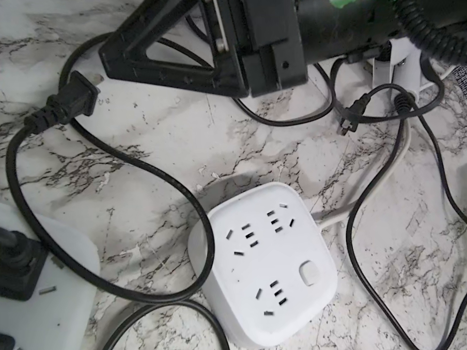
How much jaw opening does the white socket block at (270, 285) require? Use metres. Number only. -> 0.098
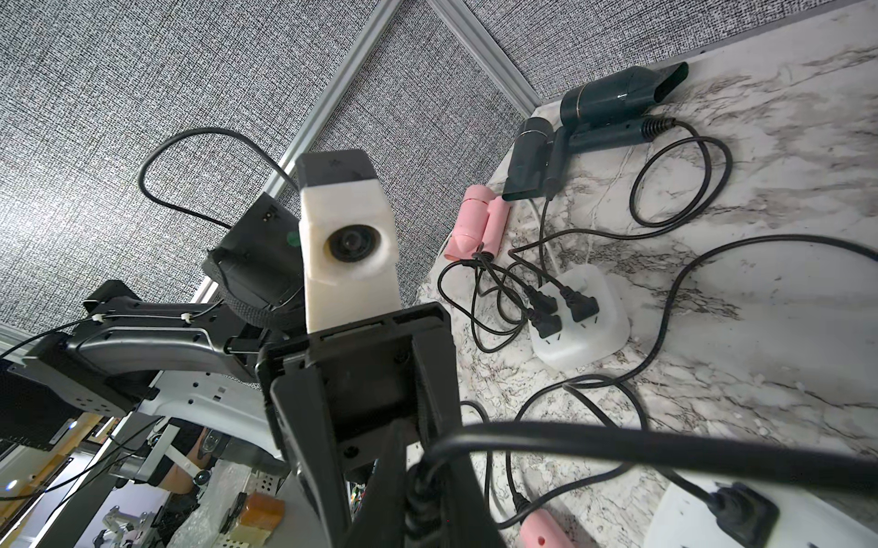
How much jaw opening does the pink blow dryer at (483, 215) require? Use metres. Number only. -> 0.094
